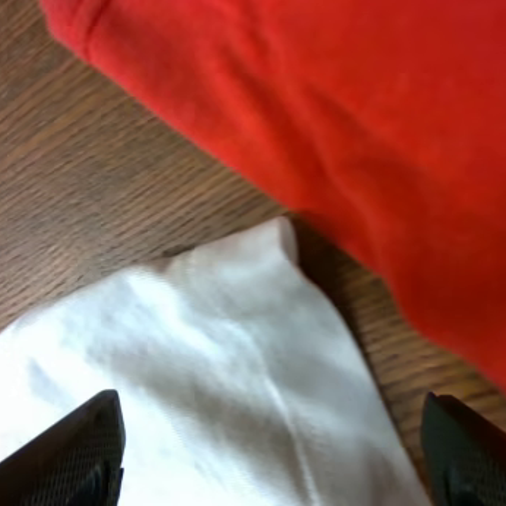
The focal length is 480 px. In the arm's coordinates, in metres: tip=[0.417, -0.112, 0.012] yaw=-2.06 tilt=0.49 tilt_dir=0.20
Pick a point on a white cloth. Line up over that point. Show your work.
White cloth: at (205, 331)
Going straight down, the gripper lands at: (312, 379)
Offset right in the image ~ -0.029 m
Offset up in the image ~ 0.010 m
Image right, in the arm's axes = (cos(yaw), sin(yaw)) = (cos(-2.06), sin(-2.06)) = (-0.470, -0.883)
Image up, in the arm's axes = (-sin(yaw), cos(yaw)) = (0.883, -0.470)
Move = offset right * image right + offset up * image up = -0.029 * (-0.470, -0.883) + 0.010 * (0.883, -0.470) = (0.022, 0.021) m
New position = tip + move = (0.417, -0.112) + (0.022, 0.021) = (0.439, -0.091) m
Length of the move = sqrt(0.022**2 + 0.021**2) = 0.030 m
Already lined up (within 0.02 m)? 0.030 >= 0.02, so no
